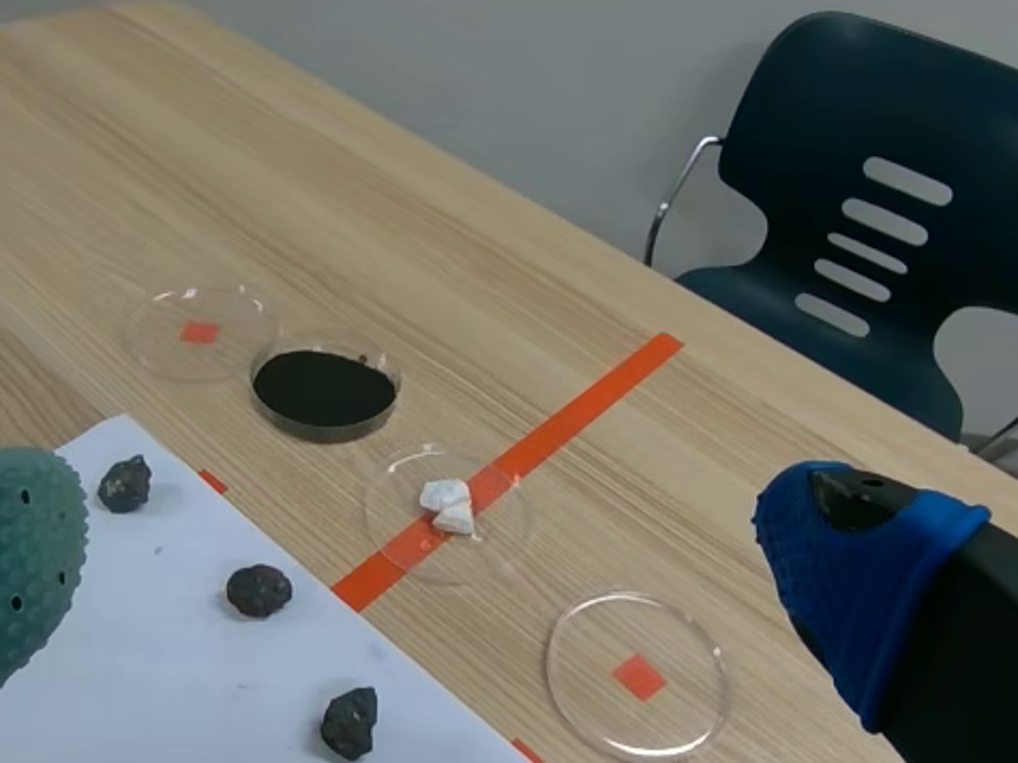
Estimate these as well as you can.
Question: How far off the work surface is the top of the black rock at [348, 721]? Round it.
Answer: It reaches 2cm.

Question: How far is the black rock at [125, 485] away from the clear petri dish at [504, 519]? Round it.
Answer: Estimated: 19cm.

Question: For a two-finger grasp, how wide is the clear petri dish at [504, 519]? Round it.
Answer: I'd put it at 9cm.

